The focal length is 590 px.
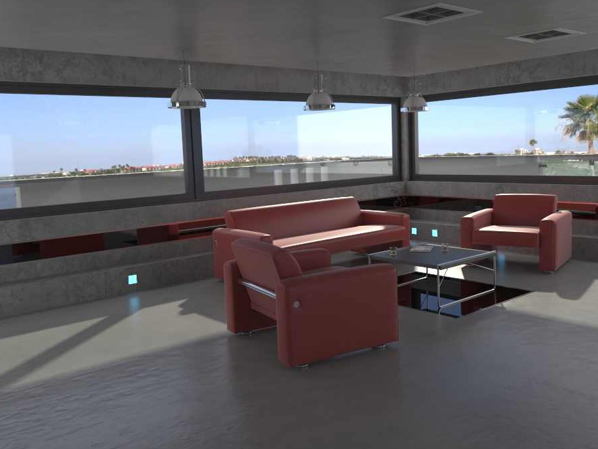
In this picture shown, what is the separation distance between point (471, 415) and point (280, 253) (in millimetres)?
1725

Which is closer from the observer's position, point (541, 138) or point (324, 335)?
point (324, 335)

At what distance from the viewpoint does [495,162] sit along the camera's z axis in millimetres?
9446

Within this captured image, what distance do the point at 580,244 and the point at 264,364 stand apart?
17.6 feet

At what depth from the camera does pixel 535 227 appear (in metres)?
7.61

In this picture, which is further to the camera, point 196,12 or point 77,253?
point 77,253

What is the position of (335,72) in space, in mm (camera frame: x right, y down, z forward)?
(573, -2403, 9375)

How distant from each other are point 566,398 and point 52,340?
421cm

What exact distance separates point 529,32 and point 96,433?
5.04 meters

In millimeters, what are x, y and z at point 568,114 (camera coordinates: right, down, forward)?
(3862, -1567, 8459)

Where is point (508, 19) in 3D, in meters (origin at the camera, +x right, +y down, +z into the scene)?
(1.78, -1.74, 5.01)

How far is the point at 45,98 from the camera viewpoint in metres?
6.75

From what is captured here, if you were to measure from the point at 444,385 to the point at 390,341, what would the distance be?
82 cm

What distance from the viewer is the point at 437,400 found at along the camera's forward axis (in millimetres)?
3788

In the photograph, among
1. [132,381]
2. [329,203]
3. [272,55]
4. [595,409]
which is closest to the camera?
[595,409]

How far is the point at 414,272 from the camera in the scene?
24.9 feet

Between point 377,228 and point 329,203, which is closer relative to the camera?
point 377,228

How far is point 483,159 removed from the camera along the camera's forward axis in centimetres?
960

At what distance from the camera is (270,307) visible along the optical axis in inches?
192

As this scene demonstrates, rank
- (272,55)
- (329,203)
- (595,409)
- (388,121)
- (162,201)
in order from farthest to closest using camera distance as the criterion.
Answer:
(388,121)
(329,203)
(162,201)
(272,55)
(595,409)

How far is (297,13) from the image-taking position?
14.7 feet

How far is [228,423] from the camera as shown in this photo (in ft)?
11.8

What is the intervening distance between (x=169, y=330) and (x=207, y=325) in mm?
362
